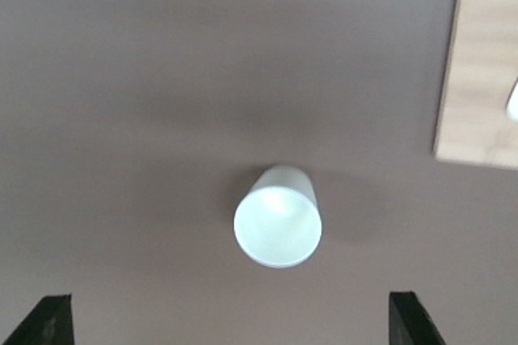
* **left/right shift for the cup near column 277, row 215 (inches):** 0.9 to the right
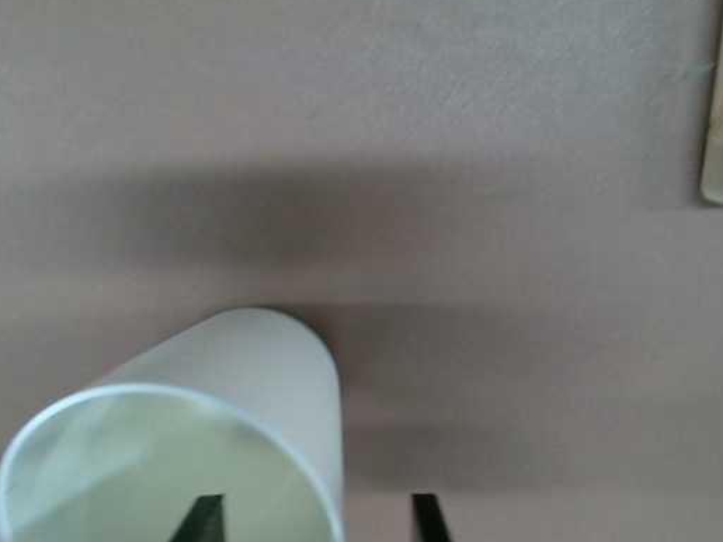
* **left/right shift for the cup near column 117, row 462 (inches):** 2.3 to the left
